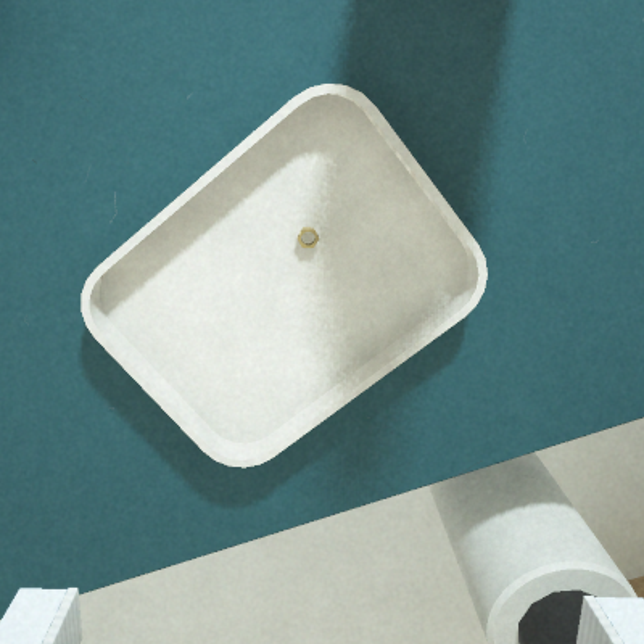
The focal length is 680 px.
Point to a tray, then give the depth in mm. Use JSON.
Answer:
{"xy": [276, 303], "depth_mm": 353}

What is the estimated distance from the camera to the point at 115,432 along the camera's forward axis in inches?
14.74

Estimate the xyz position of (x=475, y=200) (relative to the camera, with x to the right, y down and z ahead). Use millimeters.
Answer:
(77, -61, 346)

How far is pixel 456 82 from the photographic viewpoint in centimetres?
32.8

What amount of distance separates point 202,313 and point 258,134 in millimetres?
98

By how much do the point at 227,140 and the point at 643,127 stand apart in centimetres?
20.1

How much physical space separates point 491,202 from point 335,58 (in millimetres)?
104

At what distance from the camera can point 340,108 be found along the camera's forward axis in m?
0.325

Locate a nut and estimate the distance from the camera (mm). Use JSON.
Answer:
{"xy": [301, 242], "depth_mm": 339}

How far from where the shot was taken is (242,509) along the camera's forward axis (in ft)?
1.291

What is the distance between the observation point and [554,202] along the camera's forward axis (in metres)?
0.348

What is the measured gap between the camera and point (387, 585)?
4.258 feet

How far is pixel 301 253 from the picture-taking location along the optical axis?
0.346 meters

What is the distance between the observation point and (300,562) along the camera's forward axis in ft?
4.176

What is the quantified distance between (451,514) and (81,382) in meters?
0.280

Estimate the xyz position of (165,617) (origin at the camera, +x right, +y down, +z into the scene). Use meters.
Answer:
(-0.303, 0.570, 1.297)
